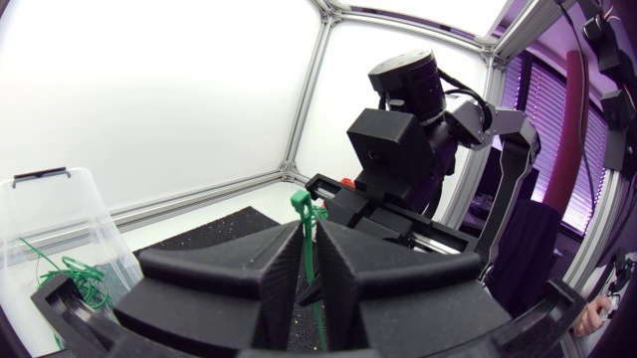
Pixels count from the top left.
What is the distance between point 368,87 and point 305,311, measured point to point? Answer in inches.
31.1 in
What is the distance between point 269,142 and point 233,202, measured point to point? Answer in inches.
11.4 in
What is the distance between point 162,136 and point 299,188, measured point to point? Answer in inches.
23.6 in
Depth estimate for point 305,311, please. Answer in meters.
0.330 m
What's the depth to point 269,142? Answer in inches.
33.8 in
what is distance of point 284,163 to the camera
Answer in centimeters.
98.6 cm
